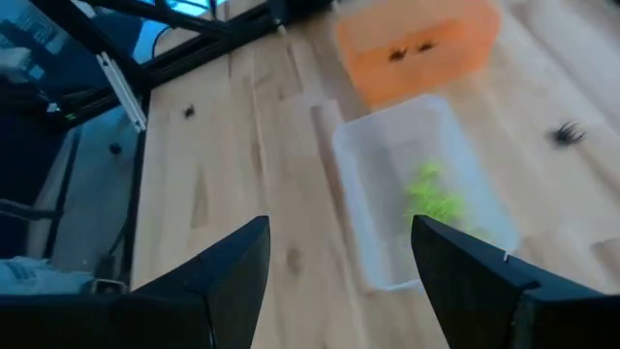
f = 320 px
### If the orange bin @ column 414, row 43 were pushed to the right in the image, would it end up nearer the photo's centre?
no

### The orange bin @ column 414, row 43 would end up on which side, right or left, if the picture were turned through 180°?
left

